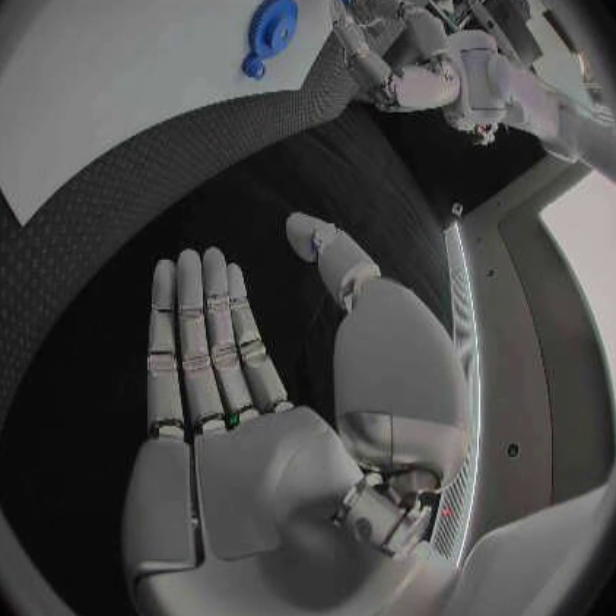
Guess how far point (159, 174) is from the lens.
159 millimetres

How far back from the lens is point (184, 123)?
142 millimetres

Estimate depth: point (142, 209).
165 millimetres

Which is closest to the camera between point (178, 95) and point (205, 95)?
point (178, 95)

distance from camera to point (162, 107)?
102 millimetres

Need depth of point (151, 123) from the camera.
104 millimetres

So how far is point (151, 123) from point (142, 209)?
92 millimetres

